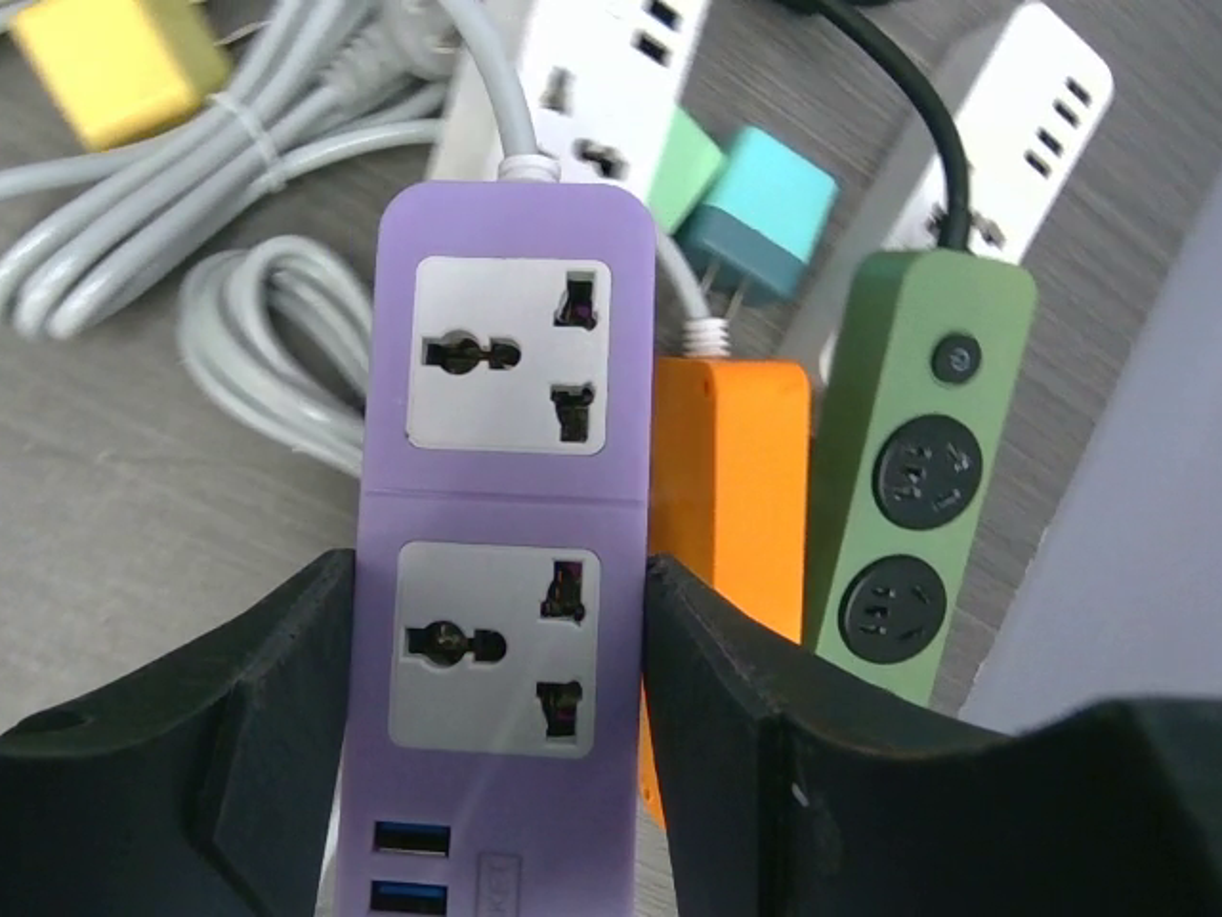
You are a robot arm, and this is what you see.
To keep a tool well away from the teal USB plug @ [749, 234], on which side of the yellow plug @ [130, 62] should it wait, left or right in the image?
left
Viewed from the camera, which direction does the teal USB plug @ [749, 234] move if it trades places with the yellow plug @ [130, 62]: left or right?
left
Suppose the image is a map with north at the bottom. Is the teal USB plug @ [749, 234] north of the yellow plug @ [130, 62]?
yes
